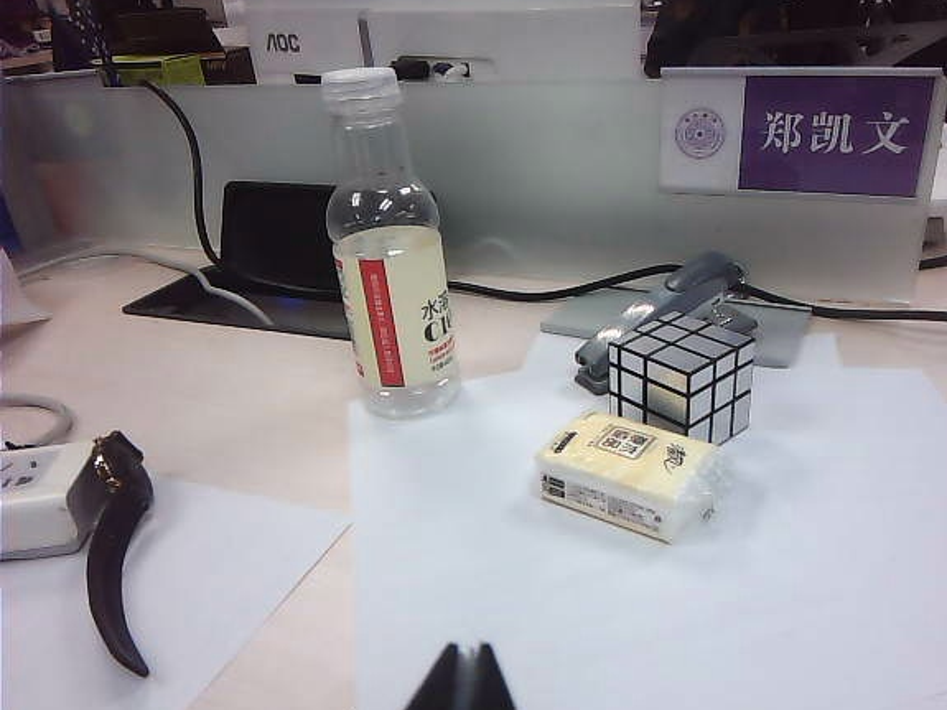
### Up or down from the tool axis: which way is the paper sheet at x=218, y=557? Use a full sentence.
In the end effector's frame, the vertical direction toward the paper sheet at x=218, y=557 is down.

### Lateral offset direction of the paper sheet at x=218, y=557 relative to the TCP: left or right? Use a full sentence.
Relative to the gripper, the paper sheet at x=218, y=557 is on the left.

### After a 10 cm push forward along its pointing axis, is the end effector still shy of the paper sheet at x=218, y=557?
yes

